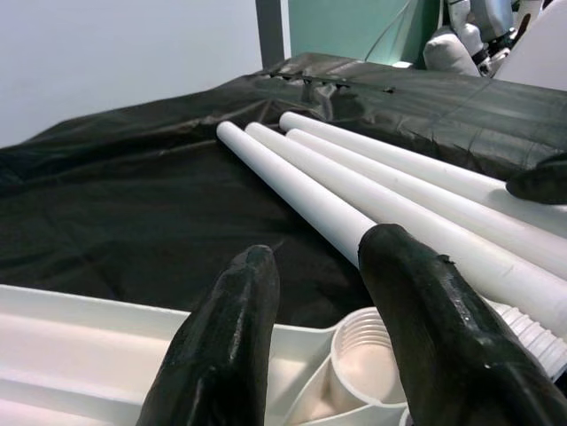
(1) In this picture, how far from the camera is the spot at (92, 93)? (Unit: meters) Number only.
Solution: 0.524
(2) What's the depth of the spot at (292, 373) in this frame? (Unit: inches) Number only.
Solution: 6.8
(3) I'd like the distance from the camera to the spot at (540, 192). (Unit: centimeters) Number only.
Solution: 23.4
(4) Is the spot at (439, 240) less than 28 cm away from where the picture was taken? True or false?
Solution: True
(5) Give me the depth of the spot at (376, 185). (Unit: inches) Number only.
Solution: 10.7
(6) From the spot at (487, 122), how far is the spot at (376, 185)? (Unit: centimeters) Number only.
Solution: 19.6
